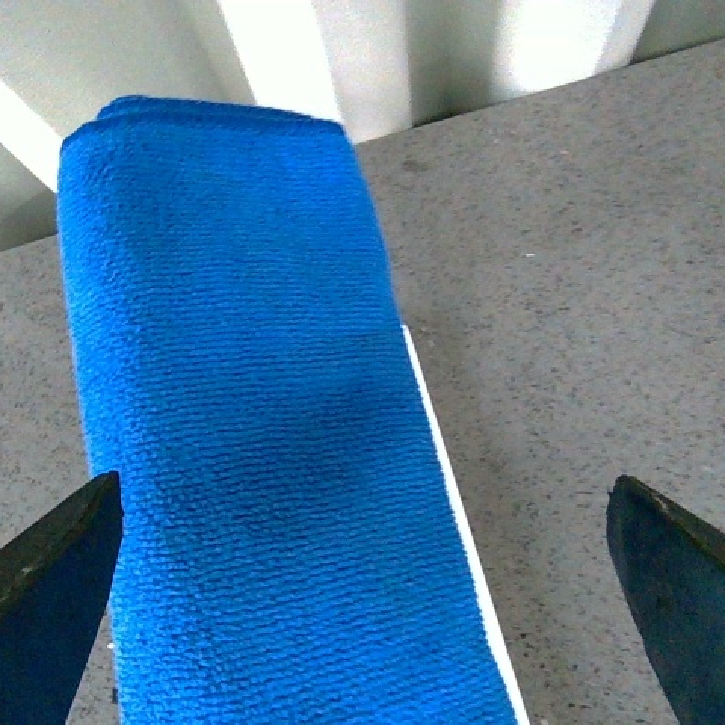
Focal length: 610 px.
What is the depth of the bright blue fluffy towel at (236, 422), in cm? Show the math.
Real size ≈ 9.8 cm
Edge pixels: (85, 442), (428, 397)
Size in the image = √((428 − 85)² + (442 − 397)²) = 346 px
Depth = focal length × real size ÷ size in the image = 610 × 9.8 ÷ 346 = 17.3 cm
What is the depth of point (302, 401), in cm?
16.6
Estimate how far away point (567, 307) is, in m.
0.313
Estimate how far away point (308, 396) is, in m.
0.167
